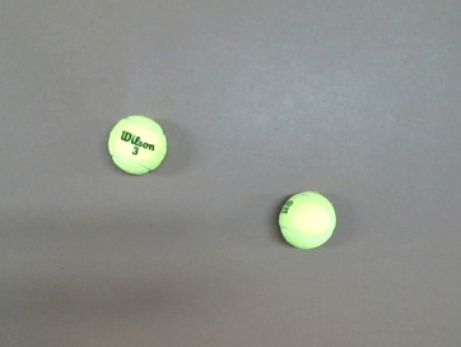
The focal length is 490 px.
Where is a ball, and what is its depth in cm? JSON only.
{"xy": [136, 142], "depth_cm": 56.1}
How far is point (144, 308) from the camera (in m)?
0.657
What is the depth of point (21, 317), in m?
0.659
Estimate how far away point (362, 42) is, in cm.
60.1
